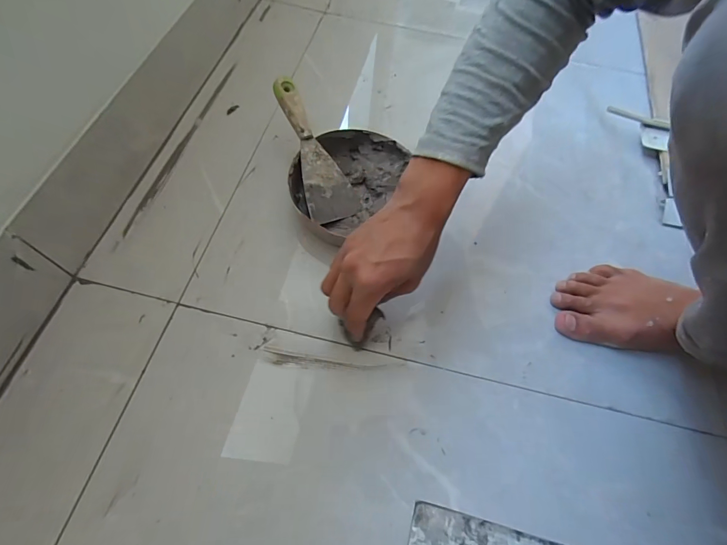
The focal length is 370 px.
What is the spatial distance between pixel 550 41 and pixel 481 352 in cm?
29.7

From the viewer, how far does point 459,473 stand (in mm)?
358

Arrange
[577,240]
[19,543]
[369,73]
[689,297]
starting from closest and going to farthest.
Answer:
1. [19,543]
2. [689,297]
3. [577,240]
4. [369,73]

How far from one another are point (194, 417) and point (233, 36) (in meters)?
0.615

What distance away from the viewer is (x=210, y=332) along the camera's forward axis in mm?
409

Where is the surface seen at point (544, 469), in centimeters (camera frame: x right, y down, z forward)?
(17.7, 19.2, 36.5)

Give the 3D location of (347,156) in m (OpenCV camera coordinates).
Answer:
(-0.022, -0.164, 0.528)

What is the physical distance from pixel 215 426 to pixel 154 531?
9.2 cm

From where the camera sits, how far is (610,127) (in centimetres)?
59.0

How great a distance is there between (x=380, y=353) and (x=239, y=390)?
5.94 inches

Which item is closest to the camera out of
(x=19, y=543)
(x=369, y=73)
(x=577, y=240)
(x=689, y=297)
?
(x=19, y=543)

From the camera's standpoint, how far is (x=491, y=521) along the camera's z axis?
34.2 centimetres

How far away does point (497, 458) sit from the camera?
1.205 feet

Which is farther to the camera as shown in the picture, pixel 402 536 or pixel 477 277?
pixel 477 277

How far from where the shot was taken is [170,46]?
48.5 centimetres

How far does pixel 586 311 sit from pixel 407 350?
212mm

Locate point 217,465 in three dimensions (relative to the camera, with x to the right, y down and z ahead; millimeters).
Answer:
(-136, 180, 347)

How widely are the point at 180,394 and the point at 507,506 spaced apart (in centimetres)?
33.5

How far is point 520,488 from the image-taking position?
1.172 feet

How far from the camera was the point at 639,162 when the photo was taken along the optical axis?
1.846 feet

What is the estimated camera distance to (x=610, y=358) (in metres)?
0.421

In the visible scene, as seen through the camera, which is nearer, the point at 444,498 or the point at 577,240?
the point at 444,498

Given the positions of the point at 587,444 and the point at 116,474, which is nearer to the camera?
the point at 116,474
